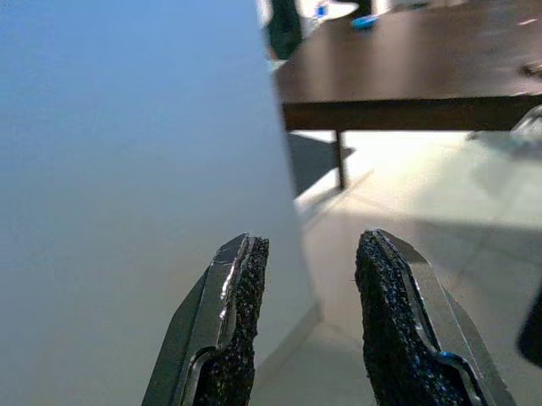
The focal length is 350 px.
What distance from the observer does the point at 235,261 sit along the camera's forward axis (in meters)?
0.087

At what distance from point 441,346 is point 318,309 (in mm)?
815

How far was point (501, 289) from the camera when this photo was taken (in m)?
0.862

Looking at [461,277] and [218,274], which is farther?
[461,277]

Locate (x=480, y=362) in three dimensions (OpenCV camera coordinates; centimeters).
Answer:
(3.7, 2.9, 6.2)

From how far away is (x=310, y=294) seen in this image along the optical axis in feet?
2.590

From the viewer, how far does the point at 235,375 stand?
70mm

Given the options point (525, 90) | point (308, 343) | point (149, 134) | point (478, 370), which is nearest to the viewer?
point (478, 370)

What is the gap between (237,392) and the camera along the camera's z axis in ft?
0.229

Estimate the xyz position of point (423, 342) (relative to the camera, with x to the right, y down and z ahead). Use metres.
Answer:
(0.029, 0.027, 0.066)

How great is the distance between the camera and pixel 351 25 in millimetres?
943

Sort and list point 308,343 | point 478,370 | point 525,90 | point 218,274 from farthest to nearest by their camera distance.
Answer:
point 308,343 > point 525,90 > point 218,274 > point 478,370

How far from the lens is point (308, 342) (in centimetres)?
84.7

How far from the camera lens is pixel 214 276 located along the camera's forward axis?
8.2 cm

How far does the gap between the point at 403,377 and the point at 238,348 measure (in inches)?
1.33

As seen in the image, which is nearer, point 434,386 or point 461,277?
point 434,386

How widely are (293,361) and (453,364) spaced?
2.715 ft

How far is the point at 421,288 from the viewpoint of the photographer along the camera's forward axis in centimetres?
7.4

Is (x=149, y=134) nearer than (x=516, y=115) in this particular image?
Yes

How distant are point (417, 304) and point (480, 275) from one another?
3.280ft

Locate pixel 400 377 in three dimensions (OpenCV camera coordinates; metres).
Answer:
(0.026, 0.036, 0.070)

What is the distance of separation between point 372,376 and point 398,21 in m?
1.024

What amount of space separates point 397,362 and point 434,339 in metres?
0.011
